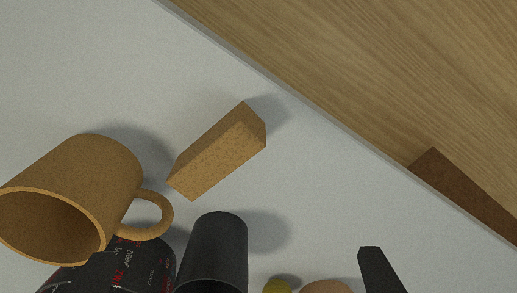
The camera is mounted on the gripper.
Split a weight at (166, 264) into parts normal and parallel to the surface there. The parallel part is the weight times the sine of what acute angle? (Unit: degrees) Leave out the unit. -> 78
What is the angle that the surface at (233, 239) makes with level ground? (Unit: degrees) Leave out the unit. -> 88
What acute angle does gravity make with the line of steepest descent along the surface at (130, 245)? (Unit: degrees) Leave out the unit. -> 12
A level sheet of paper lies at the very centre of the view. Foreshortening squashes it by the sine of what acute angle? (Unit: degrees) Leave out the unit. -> 59
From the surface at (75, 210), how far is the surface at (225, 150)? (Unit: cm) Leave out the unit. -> 17
